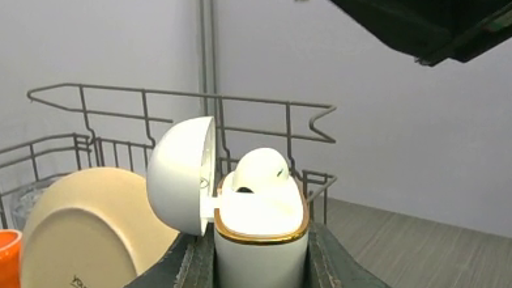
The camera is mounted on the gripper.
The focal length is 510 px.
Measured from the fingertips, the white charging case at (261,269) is 3.4 centimetres away.
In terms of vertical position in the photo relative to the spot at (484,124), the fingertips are further down.
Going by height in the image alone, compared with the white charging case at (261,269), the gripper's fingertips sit higher.
